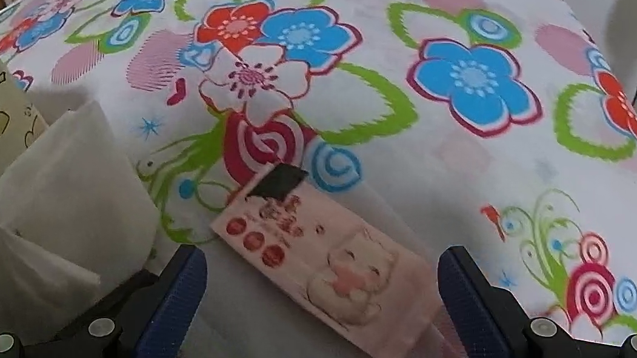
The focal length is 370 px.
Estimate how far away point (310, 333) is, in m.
0.124
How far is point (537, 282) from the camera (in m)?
0.128
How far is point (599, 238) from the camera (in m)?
0.136
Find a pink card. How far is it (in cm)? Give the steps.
Position in the image: (332, 262)
Edge pixels: (299, 303), (361, 218)
Apparent span = √((361 − 299)² + (303 − 218)²) = 105 px
True span ≈ 3.9 cm
Depth = focal length × true span ÷ apparent span = 370 × 3.9 ÷ 105 = 13.7 cm
